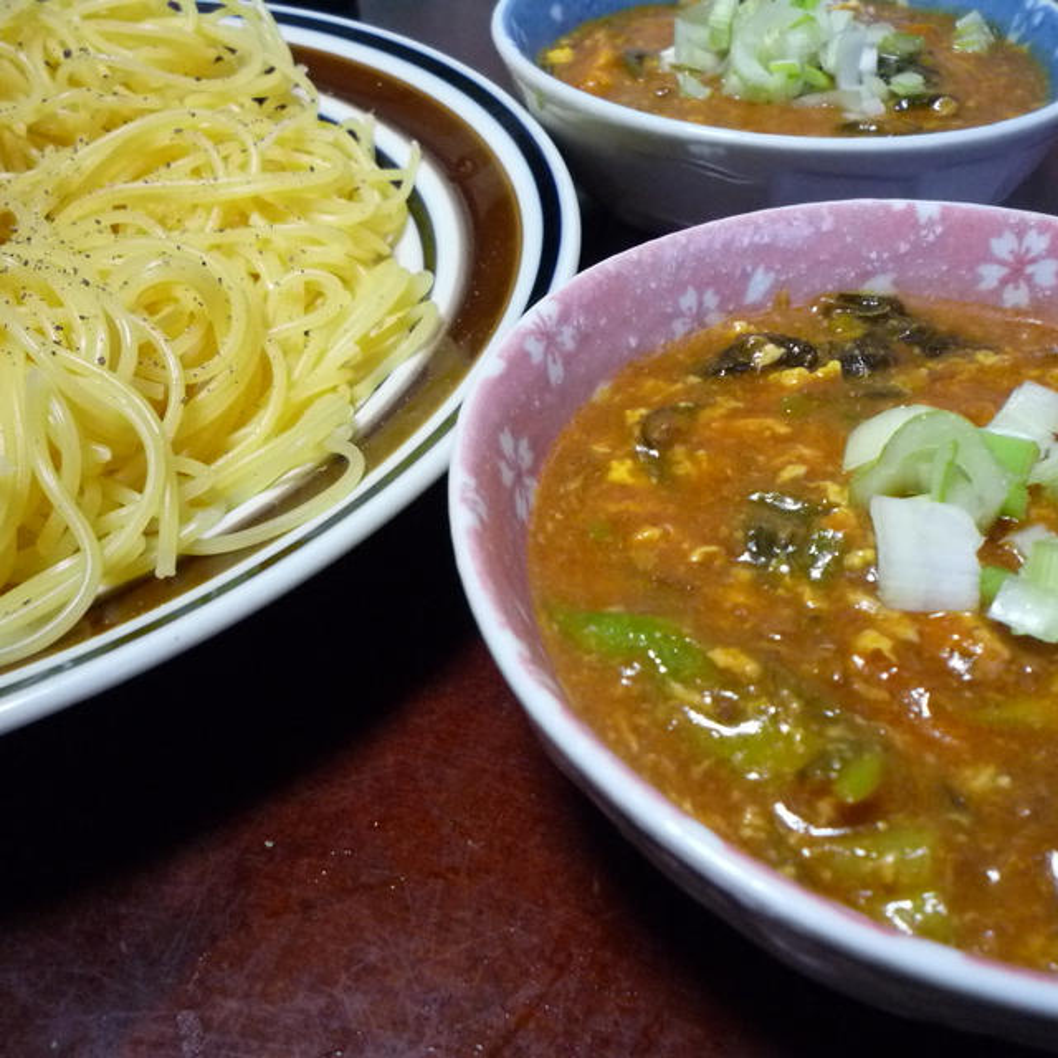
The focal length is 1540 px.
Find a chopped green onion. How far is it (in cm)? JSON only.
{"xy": [936, 467], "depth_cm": 23.1}
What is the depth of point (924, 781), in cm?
20.9
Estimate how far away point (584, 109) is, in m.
0.334
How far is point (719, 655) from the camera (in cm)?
22.1
